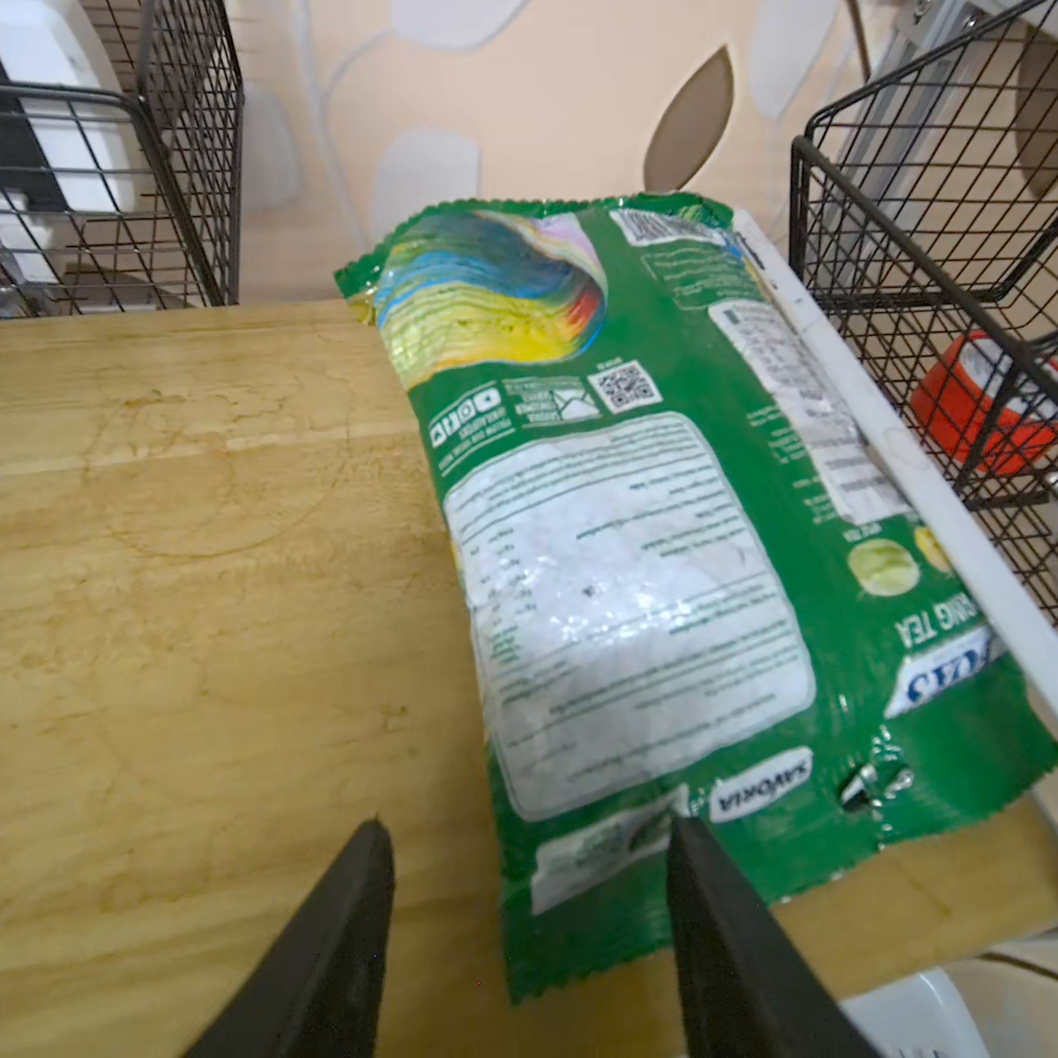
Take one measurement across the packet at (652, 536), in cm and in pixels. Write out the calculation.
True size ≈ 15.2 cm
Edges: (520, 202), (794, 893)
Apparent size = sqrt((794 - 520)^2 + (893 - 202)^2) = 743 px
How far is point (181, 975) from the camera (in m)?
0.099
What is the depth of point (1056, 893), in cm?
11.8
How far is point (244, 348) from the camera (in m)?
0.181
